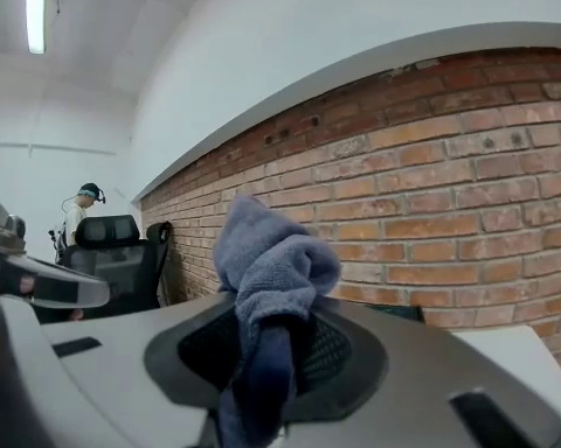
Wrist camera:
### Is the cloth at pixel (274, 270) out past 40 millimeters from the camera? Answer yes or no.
yes

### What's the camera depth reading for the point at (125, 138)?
About 1999 millimeters.

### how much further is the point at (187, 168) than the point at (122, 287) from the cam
Depth difference is 327 millimeters.

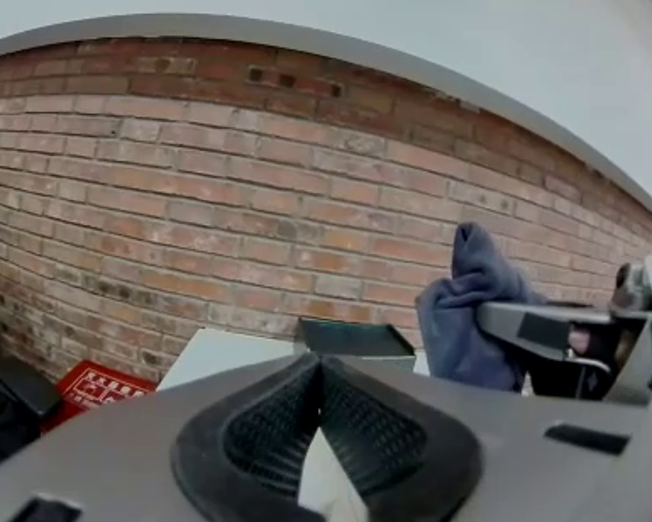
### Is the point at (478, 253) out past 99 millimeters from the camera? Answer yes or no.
yes

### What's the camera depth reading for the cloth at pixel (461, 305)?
About 190 millimeters.

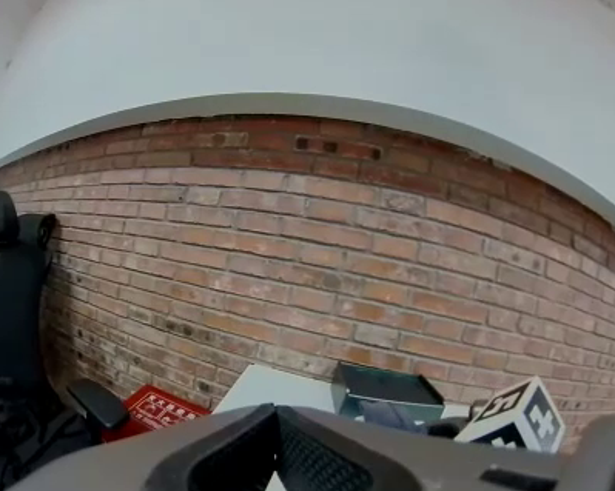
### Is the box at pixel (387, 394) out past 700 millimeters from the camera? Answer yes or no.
no

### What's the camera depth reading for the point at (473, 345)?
About 552 millimeters.

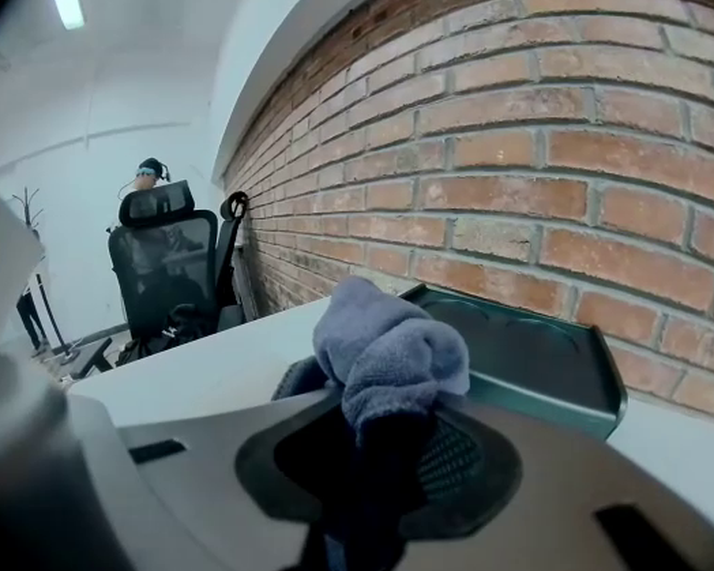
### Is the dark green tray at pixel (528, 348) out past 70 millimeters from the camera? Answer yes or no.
yes

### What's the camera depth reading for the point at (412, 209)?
About 320 millimeters.

